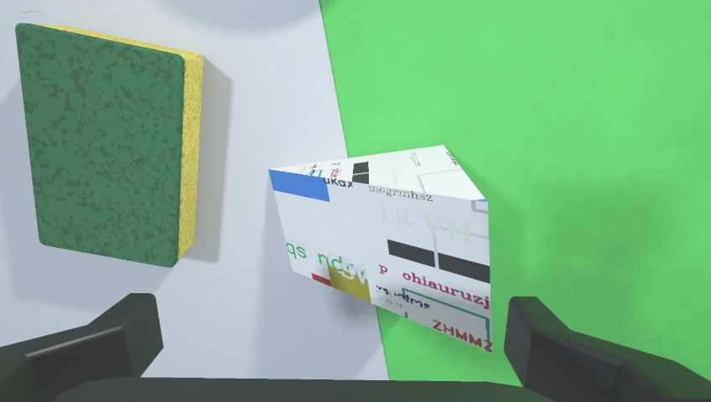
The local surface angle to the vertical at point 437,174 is 0°.
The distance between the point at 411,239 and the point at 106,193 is 15.1 cm.
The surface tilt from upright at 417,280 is 49°.
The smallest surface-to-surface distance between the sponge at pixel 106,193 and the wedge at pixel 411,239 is 3.8 cm.
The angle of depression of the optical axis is 68°.
